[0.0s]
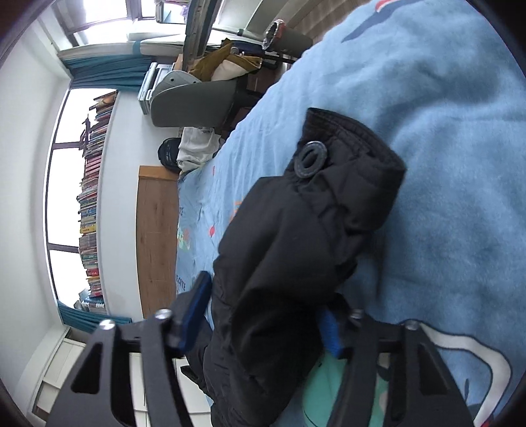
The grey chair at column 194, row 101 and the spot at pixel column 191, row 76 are 154 mm apart.
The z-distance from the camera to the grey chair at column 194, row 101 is 909 mm.
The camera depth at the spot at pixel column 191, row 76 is 801 mm.
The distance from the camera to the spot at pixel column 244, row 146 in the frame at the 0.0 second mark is 346 mm.
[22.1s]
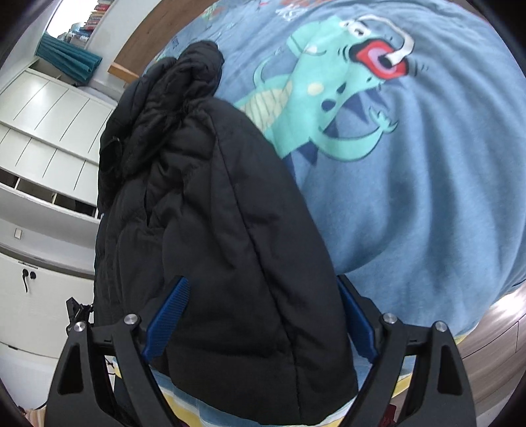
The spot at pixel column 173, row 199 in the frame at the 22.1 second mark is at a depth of 172 mm.
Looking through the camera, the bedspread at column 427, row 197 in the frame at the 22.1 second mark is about 92 mm away.
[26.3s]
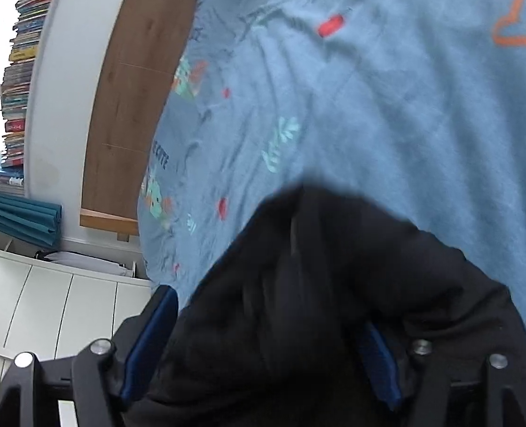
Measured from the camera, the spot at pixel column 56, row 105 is 1214 mm away.
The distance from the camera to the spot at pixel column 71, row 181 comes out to 1483 mm.
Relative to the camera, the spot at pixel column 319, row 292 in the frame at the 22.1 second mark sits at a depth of 82 mm.
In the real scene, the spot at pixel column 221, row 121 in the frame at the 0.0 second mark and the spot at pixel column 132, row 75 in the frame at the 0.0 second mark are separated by 1187 mm, point to point.
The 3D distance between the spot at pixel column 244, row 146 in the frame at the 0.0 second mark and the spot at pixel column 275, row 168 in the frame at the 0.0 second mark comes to 171 mm.
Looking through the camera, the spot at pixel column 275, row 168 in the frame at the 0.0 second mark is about 203 mm away.
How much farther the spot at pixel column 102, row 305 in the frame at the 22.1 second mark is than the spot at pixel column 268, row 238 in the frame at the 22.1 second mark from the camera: 173 mm.
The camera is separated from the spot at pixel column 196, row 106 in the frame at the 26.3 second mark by 934 mm.
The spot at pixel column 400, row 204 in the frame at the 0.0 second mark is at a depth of 79 mm.
